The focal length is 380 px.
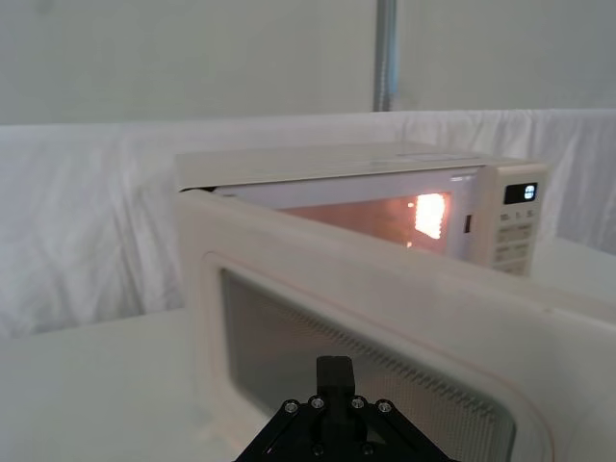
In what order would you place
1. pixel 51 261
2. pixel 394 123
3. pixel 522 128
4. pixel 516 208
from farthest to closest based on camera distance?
pixel 522 128, pixel 394 123, pixel 51 261, pixel 516 208

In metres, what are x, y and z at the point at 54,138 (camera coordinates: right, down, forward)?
(-0.391, -0.142, 0.576)

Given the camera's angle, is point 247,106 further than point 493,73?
No

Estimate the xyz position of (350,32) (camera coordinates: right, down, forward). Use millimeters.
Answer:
(97, -483, 920)

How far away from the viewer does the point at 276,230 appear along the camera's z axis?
0.248 meters

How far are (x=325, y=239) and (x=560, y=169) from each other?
996 millimetres

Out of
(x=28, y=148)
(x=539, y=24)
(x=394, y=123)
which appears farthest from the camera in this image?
(x=539, y=24)

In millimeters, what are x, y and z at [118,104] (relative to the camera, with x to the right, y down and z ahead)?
(-409, -271, 806)

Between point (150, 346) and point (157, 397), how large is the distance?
109 millimetres

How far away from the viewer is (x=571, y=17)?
110.4 centimetres

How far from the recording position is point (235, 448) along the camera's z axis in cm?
38.5

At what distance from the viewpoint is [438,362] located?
0.185 meters

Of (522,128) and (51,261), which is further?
(522,128)

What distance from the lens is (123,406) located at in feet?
1.455

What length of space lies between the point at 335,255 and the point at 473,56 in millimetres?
1057

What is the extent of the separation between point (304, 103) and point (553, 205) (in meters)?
0.706

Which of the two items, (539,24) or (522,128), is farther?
(539,24)

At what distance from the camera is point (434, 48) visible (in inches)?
39.32

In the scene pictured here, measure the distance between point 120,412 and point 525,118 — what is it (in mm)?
975

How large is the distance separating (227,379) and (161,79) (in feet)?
2.315

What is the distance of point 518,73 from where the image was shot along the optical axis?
1.104 m

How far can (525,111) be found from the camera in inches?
35.17

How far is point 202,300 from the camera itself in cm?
34.8
